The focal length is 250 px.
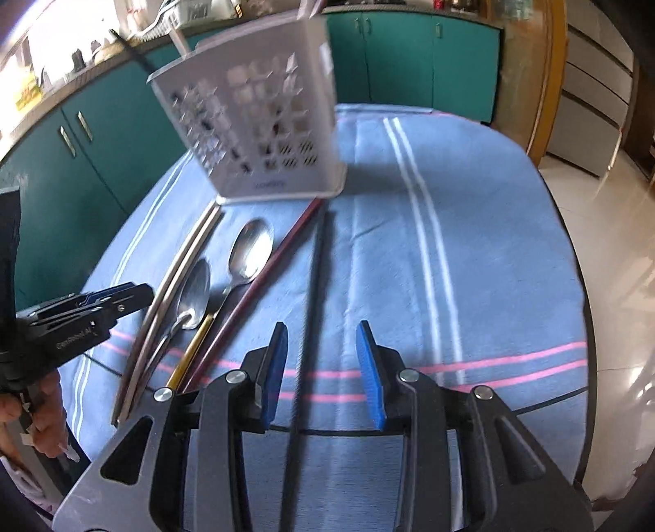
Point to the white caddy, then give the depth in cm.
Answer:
(254,135), 18.1 cm

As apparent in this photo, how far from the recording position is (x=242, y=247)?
0.194 m

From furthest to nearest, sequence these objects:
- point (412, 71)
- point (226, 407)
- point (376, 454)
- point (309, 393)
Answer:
point (412, 71) > point (309, 393) > point (376, 454) > point (226, 407)

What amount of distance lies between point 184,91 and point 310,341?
0.691 ft

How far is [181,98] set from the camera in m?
0.147

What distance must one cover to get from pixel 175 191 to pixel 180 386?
10.23 inches

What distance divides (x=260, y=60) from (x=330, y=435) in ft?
0.769

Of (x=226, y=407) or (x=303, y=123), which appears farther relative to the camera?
(x=303, y=123)

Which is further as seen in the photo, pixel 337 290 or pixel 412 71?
pixel 412 71

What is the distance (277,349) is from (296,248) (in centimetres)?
11.3

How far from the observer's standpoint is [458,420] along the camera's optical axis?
60mm

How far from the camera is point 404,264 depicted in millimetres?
175

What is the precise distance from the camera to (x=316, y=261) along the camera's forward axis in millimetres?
189

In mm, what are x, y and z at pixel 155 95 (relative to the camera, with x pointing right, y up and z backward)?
(-518, 523, -514)

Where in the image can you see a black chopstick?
(315,266)

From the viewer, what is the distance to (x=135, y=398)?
0.136 m

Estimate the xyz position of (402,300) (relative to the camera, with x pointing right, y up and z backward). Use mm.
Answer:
(51, -23, -160)

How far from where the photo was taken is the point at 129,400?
13.3 centimetres

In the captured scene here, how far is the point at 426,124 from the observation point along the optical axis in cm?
28.1
